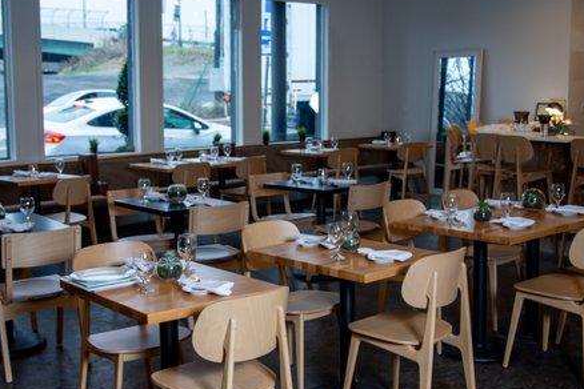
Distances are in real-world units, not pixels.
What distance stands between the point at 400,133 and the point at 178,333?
895 centimetres

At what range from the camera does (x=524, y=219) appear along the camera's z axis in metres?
4.51

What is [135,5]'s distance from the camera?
9164 mm

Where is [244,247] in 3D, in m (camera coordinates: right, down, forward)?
(-0.24, 0.26, 3.94)

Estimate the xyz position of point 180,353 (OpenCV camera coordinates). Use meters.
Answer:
(-0.49, 0.70, 3.45)

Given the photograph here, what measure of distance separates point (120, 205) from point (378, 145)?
5250mm

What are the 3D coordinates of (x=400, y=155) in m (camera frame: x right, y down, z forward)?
(1.32, -0.48, 9.54)

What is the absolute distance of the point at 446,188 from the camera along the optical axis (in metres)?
10.0

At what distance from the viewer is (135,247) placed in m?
3.70

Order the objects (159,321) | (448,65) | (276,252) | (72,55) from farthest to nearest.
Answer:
(448,65)
(72,55)
(276,252)
(159,321)

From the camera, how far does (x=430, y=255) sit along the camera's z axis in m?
3.59

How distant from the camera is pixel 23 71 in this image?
8314 mm

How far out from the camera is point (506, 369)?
432 centimetres

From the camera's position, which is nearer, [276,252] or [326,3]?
[276,252]

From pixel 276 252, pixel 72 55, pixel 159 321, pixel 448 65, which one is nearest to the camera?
pixel 159 321

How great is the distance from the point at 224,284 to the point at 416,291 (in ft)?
2.68

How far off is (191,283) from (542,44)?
26.3ft

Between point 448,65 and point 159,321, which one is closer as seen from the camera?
point 159,321

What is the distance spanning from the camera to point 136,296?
304cm

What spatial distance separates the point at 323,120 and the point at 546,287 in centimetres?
741

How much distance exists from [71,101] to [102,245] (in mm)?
5650

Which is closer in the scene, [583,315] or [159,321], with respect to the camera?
[159,321]

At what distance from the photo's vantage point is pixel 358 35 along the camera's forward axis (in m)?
11.7
